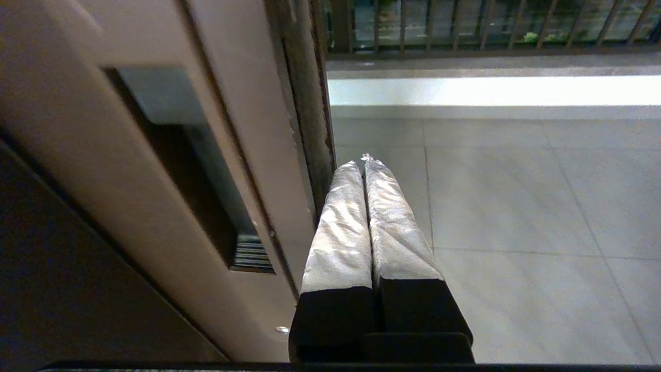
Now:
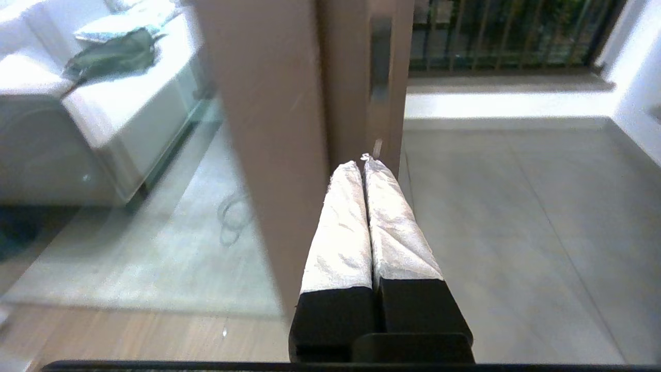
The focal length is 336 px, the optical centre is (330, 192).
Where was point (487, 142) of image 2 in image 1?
[522, 135]
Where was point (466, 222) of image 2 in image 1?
[492, 234]
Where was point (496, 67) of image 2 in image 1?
[538, 45]
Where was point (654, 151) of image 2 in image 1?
out of view
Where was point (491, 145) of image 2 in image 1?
[526, 139]
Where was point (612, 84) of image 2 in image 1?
out of view
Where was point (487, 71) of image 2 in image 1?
[527, 49]
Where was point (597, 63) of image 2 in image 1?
out of view
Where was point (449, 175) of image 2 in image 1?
[474, 175]
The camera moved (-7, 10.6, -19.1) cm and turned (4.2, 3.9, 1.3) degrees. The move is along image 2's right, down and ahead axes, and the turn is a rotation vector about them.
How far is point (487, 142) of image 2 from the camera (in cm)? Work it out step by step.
In image 1: (522, 135)
Lens distortion: small
With the camera's turn undone = (522, 135) rotated by (-4.2, -3.9, -1.3) degrees = (490, 158)
Disparity in y = 158 − 142 = 16 px
Pixels from centre = 158 − 192 = -34 px
Depth = (focal length × move down − pixels from centre × move ahead) / disparity = (336 × 10.6 − (-34) × (-19.1)) / 16 = (3561.6 − 649.4) / 16 = 2912.2 / 16 = 182.0 cm
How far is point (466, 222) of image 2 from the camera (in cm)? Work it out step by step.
In image 1: (492, 234)
Lens distortion: small
With the camera's turn undone = (492, 234) rotated by (-4.2, -3.9, -1.3) degrees = (467, 254)
Disparity in y = 254 − 222 = 32 px
Pixels from centre = 254 − 192 = 62 px
Depth = (focal length × move down − pixels from centre × move ahead) / disparity = (336 × 10.6 − 62 × (-19.1)) / 32 = (3561.6 − (-1184.2)) / 32 = 4745.8 / 32 = 148.3 cm
